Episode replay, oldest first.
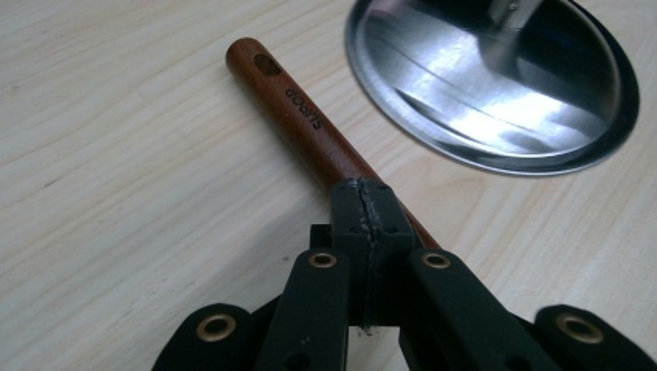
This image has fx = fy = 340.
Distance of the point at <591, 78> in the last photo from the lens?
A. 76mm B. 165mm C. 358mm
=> B.
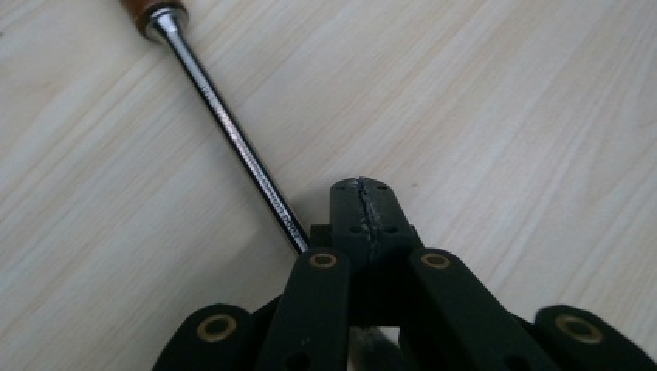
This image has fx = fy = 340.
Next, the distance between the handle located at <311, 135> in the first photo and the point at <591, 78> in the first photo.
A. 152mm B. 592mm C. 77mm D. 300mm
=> A.
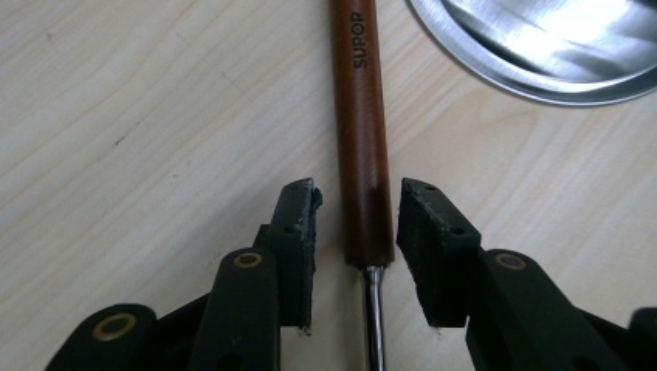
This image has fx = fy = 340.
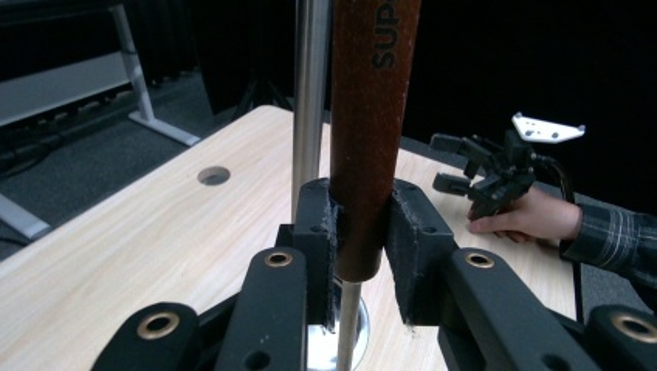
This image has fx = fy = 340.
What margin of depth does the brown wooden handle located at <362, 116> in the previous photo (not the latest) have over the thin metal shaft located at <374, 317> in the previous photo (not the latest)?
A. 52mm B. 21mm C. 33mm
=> B.
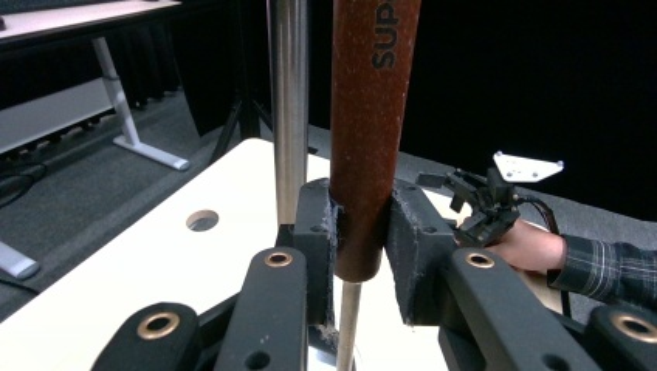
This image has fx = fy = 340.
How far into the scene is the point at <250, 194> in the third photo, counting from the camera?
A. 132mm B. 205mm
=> A.
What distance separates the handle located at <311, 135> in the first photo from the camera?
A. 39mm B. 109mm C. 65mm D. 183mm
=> B.
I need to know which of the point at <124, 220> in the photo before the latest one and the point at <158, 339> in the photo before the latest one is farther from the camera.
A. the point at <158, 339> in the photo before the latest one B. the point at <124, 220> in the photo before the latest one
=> B.
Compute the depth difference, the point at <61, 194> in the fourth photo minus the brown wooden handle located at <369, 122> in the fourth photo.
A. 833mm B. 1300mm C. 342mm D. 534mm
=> B.
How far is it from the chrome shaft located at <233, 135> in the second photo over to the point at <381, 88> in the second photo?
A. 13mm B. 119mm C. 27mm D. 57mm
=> D.
